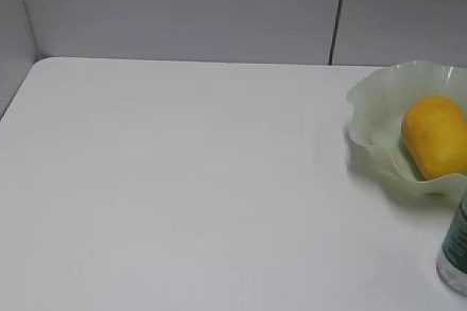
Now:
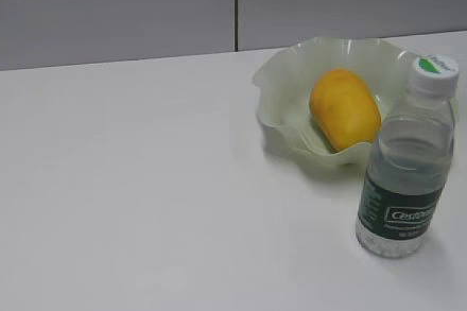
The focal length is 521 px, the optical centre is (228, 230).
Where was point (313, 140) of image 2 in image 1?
[400, 164]
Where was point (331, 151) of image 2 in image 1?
[419, 178]
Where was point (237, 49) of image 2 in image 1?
[331, 62]
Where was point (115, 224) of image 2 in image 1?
[192, 221]
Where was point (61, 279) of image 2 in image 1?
[135, 267]
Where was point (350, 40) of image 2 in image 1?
[452, 68]
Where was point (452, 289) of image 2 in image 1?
out of view
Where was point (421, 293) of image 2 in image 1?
out of view
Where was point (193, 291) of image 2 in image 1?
[262, 299]
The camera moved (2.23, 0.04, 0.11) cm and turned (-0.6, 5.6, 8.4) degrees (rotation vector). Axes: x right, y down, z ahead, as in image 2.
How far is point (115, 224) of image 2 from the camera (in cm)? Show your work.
In image 1: (192, 221)
Lens distortion: small
Corrected for the turn = (192, 221) rotated by (0.6, -5.6, -8.4) degrees = (139, 225)
Parallax in x = 139 - 115 = 24 px
Pixels from centre = 139 - 228 = -89 px
Depth = (focal length × move right - pixels from centre × move ahead) / parallax = (521 × 2.23 - (-89) × 0.11) / 24 = (1161.83 - (-9.79)) / 24 = 1171.62 / 24 = 48.8 cm
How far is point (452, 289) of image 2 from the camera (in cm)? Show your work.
In image 1: out of view, so can't triangulate
Depth ≈ 43.5 cm
